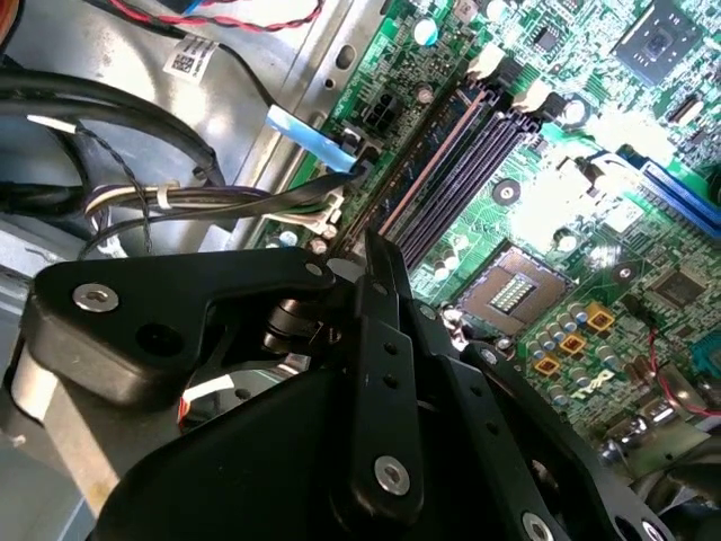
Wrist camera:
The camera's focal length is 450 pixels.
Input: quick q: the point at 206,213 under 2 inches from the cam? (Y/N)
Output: N.
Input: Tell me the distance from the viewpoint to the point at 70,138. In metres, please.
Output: 0.158 metres.
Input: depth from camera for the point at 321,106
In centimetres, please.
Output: 18.2 centimetres.
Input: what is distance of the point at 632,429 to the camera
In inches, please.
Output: 10.5 inches.
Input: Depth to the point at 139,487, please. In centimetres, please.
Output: 5.2 centimetres.
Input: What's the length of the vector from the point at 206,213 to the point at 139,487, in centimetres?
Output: 9.7 centimetres.
